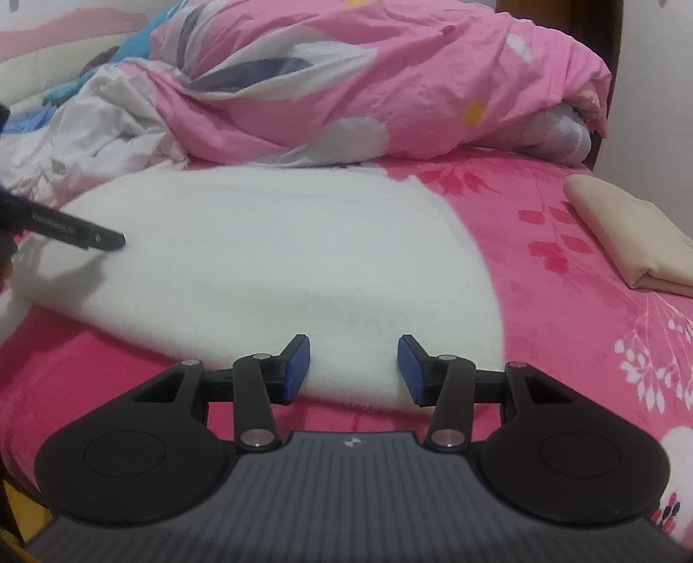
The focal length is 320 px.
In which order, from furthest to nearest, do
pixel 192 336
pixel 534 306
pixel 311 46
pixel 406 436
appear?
pixel 311 46
pixel 534 306
pixel 192 336
pixel 406 436

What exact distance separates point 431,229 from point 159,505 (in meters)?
0.234

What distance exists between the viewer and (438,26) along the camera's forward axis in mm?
467

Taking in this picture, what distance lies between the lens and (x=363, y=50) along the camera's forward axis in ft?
1.341

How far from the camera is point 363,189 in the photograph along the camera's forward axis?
334 millimetres

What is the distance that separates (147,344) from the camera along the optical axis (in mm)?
169

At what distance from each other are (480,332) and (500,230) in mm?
237

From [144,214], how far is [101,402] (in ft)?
0.635

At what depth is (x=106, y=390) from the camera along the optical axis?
147mm

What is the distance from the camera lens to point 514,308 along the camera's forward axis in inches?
9.32

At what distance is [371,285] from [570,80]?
722 mm

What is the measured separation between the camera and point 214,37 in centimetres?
40.6

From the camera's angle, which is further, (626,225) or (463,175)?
(463,175)

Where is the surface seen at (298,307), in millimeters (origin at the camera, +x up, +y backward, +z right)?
(-22, -187, -31)

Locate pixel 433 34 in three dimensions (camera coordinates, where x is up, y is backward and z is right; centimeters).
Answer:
(40.9, -44.1, 14.2)

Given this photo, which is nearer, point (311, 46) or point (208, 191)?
point (208, 191)

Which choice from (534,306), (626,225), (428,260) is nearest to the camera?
(428,260)

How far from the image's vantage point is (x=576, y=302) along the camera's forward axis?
9.65 inches

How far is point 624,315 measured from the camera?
229 mm

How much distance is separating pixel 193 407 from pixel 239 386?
0.048 ft

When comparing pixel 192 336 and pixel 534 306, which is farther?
pixel 534 306

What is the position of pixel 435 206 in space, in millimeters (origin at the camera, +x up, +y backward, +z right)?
(60, -298, 79)

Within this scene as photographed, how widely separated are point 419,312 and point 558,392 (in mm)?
103
